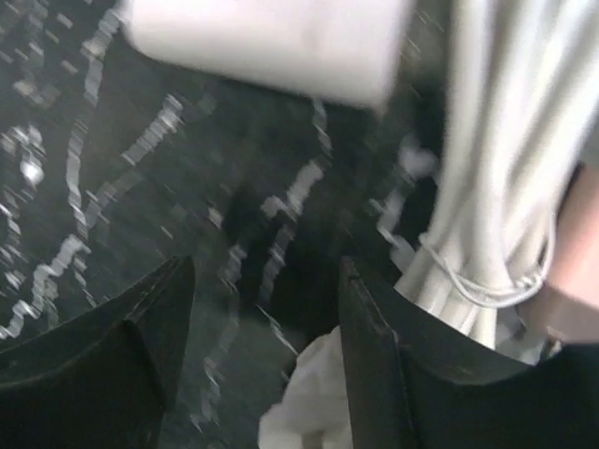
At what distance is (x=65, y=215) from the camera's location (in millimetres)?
188

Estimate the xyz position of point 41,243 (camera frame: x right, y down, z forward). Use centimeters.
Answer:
(-9.3, 0.7, 19.3)

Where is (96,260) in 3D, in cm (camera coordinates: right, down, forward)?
(-7.1, 1.2, 19.0)

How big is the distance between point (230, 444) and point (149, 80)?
0.13 metres

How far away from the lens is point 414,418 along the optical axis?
64 millimetres

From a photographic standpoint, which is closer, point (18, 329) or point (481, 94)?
point (481, 94)

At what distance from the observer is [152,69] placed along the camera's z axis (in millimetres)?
171

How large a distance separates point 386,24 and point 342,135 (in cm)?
6.2

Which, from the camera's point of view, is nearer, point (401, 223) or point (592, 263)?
point (592, 263)

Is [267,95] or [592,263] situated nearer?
[592,263]

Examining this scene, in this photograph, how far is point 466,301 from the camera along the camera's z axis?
142mm

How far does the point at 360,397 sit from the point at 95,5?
14.5 centimetres

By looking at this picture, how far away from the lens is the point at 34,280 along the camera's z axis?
0.20 metres

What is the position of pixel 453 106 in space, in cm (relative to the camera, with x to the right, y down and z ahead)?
(3.9, -3.0, 13.8)

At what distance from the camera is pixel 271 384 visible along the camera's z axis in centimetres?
18.6

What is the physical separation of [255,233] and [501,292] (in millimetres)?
77

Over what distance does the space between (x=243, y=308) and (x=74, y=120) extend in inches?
3.37

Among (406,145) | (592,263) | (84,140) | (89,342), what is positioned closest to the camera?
(89,342)

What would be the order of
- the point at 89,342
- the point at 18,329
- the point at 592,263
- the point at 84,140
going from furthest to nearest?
the point at 18,329, the point at 84,140, the point at 592,263, the point at 89,342

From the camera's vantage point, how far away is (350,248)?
0.561ft

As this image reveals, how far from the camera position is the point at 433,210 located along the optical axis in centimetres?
16.3

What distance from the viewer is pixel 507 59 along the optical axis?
0.13 metres

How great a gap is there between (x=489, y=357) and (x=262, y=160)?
0.11 meters
